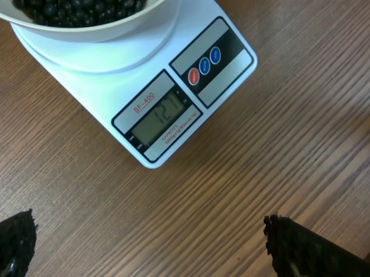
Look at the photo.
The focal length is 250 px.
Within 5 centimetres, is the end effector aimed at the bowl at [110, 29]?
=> no
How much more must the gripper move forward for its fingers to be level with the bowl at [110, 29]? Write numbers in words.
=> eight centimetres
